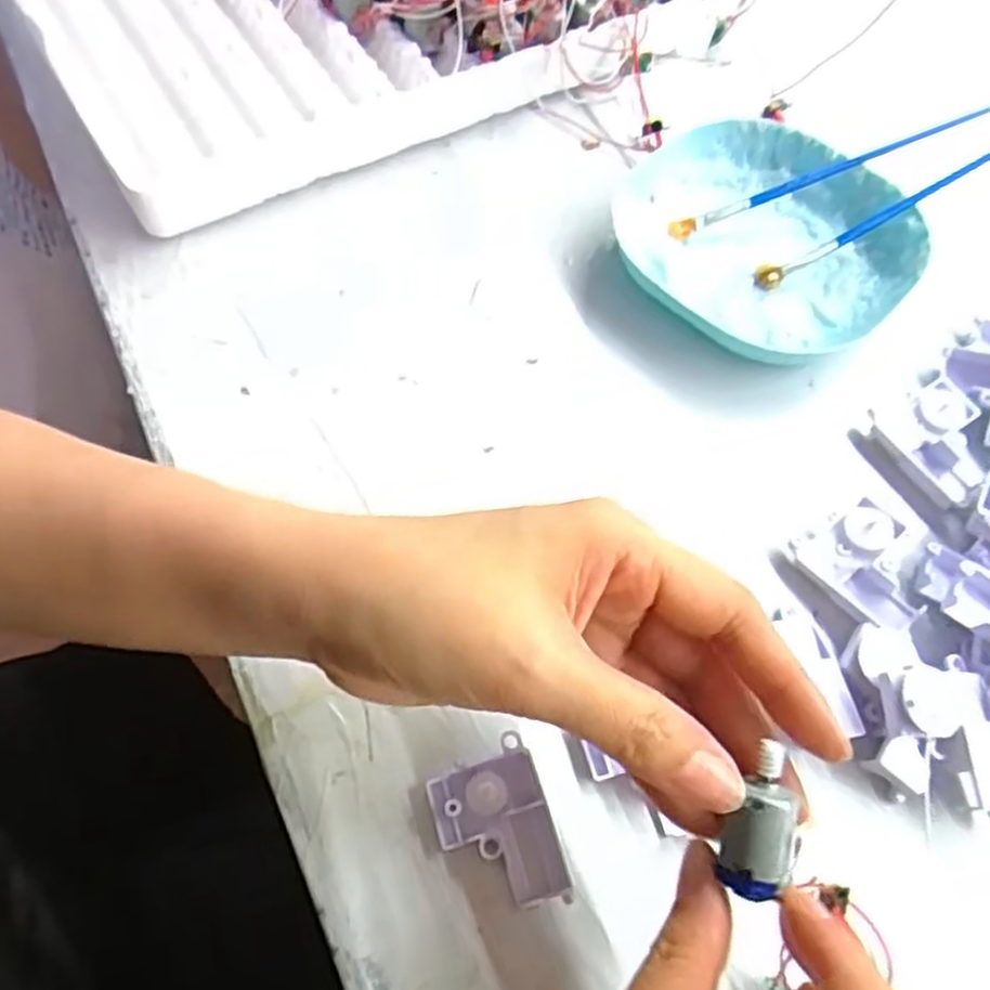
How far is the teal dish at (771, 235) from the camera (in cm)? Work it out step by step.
Opposite edges: (646, 156), (887, 317)
True size ≈ 13.6 cm
Size in the image = √((887 - 646)² + (317 - 156)²) = 290 px
Focal length ≈ 790 px
Depth = focal length · true size / size in the image = 790 · 13.6 / 290 = 37.0 cm
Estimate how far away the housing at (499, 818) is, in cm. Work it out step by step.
Opposite edges: (508, 729), (566, 903)
True size ≈ 5.9 cm
Size in the image = √((566 - 508)² + (903 - 729)²) = 183 px
Depth = focal length · true size / size in the image = 790 · 5.9 / 183 = 25.5 cm
